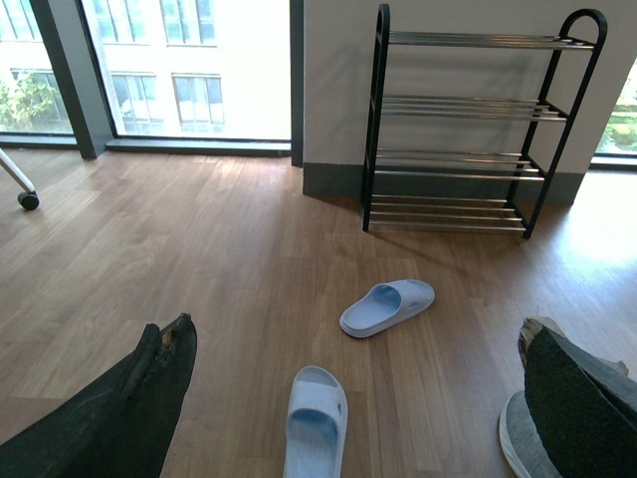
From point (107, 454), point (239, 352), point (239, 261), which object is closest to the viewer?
point (107, 454)

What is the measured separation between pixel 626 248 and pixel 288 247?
3.128 ft

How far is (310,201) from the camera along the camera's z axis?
1314 millimetres

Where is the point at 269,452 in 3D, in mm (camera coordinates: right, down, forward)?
(-77, 325, 617)

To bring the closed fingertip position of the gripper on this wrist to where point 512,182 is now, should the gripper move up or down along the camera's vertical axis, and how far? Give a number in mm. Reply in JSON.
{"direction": "up", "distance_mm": 230}

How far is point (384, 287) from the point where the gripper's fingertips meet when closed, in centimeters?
75.5

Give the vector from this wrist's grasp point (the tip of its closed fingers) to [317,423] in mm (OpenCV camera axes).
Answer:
(-11, 241, 478)

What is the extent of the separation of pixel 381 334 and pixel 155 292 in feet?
1.689

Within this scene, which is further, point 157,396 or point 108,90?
point 108,90

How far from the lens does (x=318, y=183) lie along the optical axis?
135.6cm

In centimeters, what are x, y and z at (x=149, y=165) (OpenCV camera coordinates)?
(-65.2, -30.5, 153.1)

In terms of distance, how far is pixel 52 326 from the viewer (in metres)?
0.811

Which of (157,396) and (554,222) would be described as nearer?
(157,396)

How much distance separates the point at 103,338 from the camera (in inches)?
30.97

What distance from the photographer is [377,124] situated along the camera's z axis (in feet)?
3.273

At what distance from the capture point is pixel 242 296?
90.1cm

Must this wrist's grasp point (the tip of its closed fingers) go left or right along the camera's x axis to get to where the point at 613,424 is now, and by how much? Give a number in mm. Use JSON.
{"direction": "right", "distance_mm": 44}

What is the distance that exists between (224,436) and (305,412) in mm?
148

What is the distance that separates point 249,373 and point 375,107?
0.674 metres

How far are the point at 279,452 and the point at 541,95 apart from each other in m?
1.157

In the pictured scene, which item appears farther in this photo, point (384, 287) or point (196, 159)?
point (196, 159)

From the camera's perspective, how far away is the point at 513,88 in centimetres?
114.0

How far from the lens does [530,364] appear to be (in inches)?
3.66

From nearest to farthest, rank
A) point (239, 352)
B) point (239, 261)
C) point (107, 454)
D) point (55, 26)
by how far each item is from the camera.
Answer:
point (107, 454), point (239, 352), point (239, 261), point (55, 26)

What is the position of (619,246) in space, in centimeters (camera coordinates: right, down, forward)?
(85.9, 0.5, 112.2)

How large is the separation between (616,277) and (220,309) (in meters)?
0.976

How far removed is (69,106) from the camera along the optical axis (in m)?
1.508
